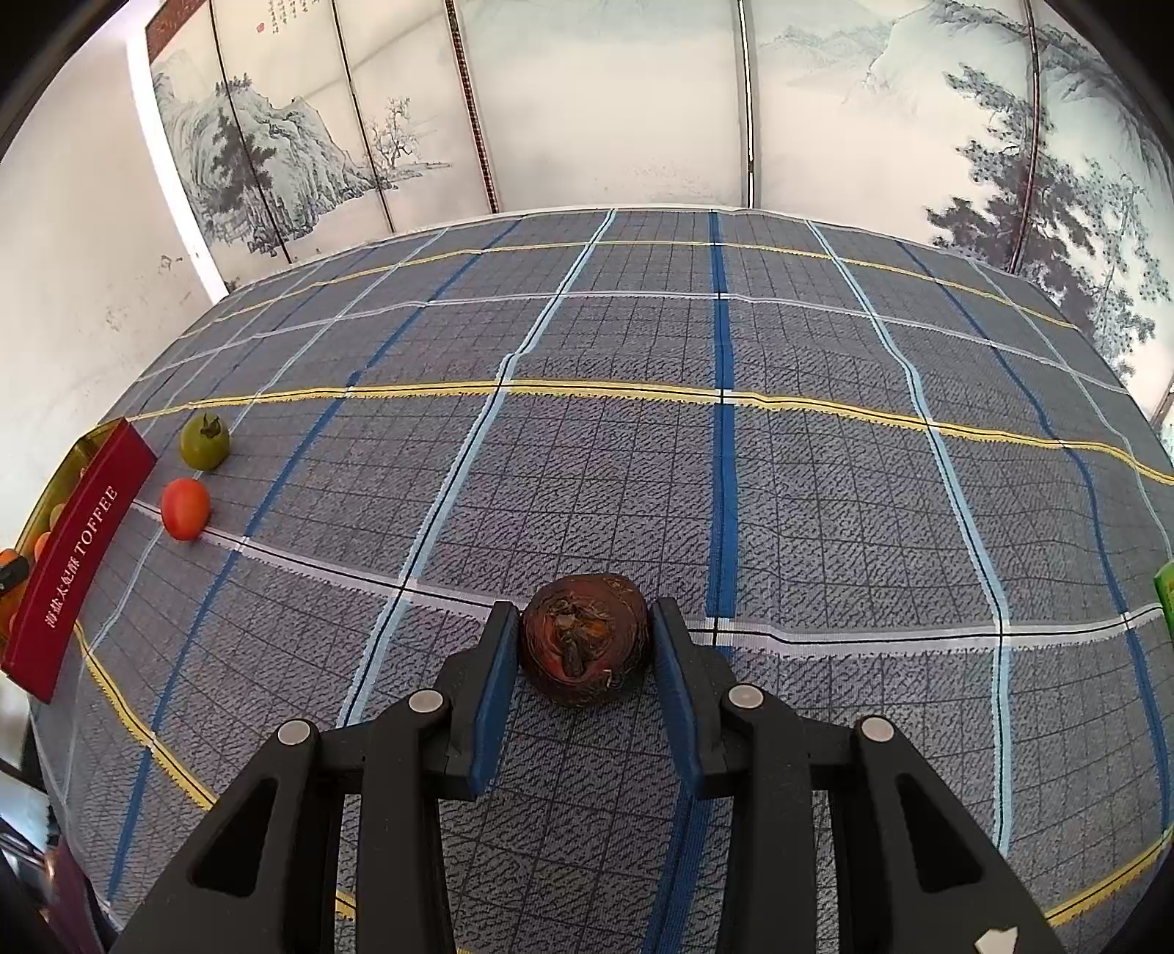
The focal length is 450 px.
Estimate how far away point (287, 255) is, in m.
1.146
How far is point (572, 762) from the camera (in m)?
0.106
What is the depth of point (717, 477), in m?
0.161
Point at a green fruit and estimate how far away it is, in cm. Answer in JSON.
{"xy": [205, 435], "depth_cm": 20.2}
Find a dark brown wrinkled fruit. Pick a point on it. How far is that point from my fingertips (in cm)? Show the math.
Where the fingertips would meet: at (587, 624), depth ≈ 12.9 cm
Dark brown wrinkled fruit: at (585, 627), depth ≈ 10.4 cm
Forward = object depth - fingertip depth = 10.4 - 12.9 = -2.5 cm
Right of the fingertips ≈ -0.1 cm
Down from the fingertips ≈ -0.6 cm
Straight-line distance = √(forward² + right² + down²) = √((-2.5)² + (-0.1)² + (-0.6)²) = 2.6 cm
